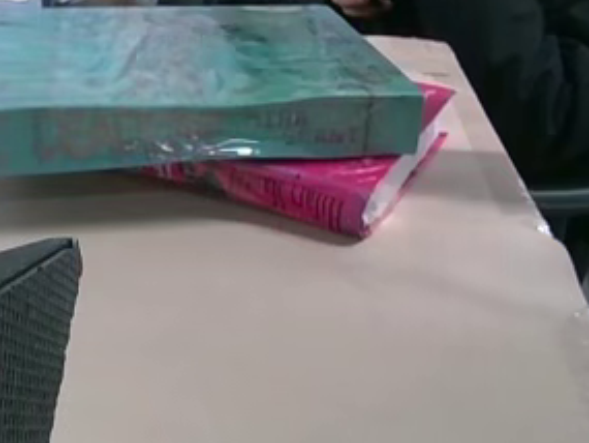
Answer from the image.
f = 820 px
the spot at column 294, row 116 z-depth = 38.7 cm
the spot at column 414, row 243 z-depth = 36.4 cm
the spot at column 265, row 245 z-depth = 35.5 cm
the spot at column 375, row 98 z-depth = 39.6 cm
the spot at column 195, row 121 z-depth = 37.4 cm
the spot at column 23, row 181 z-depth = 39.7 cm
